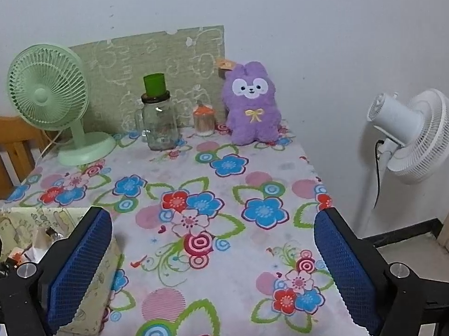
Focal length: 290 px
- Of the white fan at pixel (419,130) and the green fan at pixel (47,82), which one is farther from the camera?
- the white fan
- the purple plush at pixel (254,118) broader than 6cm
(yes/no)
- yes
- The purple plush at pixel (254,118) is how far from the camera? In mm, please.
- around 688mm
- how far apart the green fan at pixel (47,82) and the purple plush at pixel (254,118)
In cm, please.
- around 49.0cm
